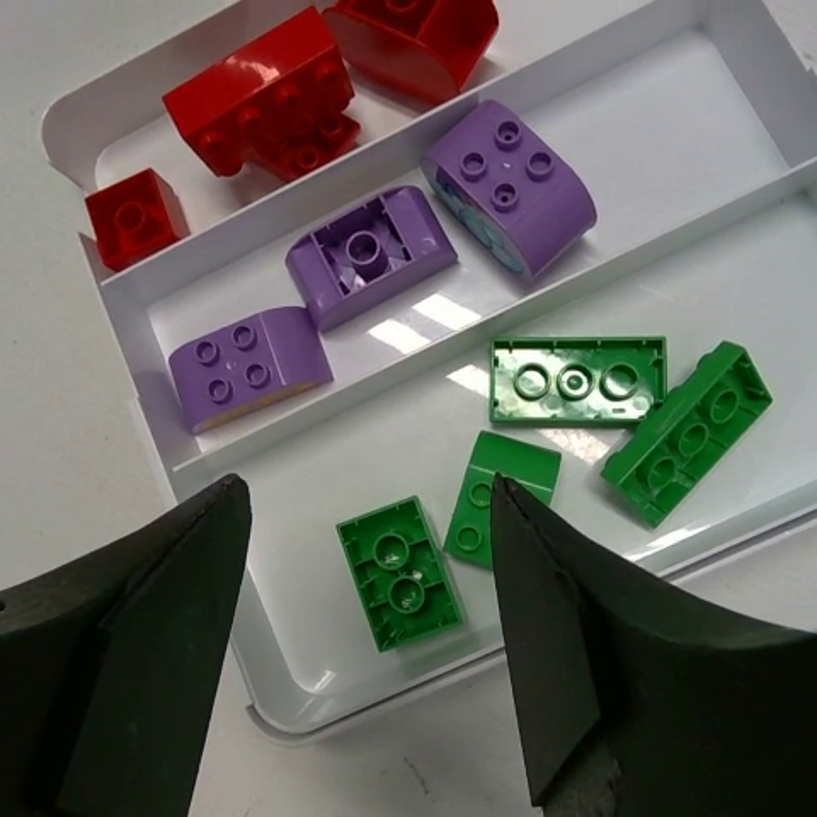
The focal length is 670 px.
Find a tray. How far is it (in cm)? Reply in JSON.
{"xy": [754, 228], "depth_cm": 25.4}
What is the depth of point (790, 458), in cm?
24.3
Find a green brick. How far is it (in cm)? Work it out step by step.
Pixel: (550, 382)
Endpoints: (492, 382), (664, 382)
Size in pixels = 664 - 492 = 172 px
True size: about 6.3 cm
Depth = focal length * true size / size in pixels = 670 * 6.3 / 172 = 24.5 cm
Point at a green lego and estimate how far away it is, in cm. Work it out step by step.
Pixel: (708, 412)
Endpoints: (627, 498), (751, 365)
Size in pixels = sqrt((751 - 627)^2 + (498 - 365)^2) = 182 px
True size: about 6.3 cm
Depth = focal length * true size / size in pixels = 670 * 6.3 / 182 = 23.2 cm
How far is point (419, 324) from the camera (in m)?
0.270
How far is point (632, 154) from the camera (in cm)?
26.4
